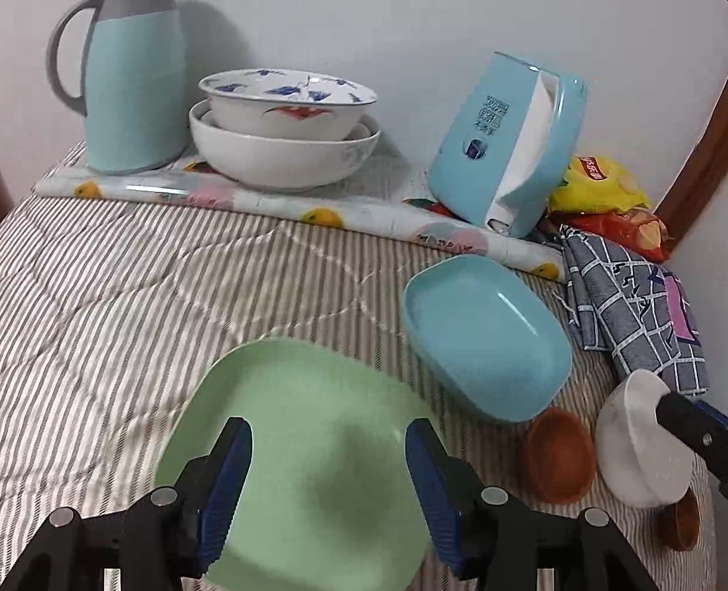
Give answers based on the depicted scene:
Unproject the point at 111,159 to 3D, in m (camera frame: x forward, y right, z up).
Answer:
(0.304, -0.266, 0.158)

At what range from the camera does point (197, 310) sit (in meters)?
0.244

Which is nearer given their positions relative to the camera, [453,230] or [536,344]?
[536,344]

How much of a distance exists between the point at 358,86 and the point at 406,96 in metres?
0.086

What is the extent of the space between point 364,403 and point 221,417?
8.3cm

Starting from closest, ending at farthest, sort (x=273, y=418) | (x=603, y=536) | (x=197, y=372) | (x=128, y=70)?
(x=603, y=536)
(x=273, y=418)
(x=197, y=372)
(x=128, y=70)

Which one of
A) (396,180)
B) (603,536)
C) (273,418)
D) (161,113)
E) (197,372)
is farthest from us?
(396,180)

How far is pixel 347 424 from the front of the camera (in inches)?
7.92

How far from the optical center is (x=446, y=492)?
0.252ft

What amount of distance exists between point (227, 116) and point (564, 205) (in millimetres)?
403

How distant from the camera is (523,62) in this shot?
0.921 ft

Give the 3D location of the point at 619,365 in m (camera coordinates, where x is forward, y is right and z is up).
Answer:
(0.288, 0.254, -0.060)

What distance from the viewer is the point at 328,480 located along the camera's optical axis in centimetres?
18.1

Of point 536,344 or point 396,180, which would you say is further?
point 396,180

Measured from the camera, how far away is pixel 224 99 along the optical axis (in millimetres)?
264

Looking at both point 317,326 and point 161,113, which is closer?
point 317,326

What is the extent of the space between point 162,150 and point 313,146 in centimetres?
19.2

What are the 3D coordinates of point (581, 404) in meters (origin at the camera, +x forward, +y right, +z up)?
(0.279, 0.201, -0.092)

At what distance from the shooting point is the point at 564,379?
0.253 meters

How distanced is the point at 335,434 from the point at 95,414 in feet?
0.505

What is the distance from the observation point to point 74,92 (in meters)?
0.250

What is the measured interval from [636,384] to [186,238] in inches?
16.23

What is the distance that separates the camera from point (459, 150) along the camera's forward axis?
0.362 metres
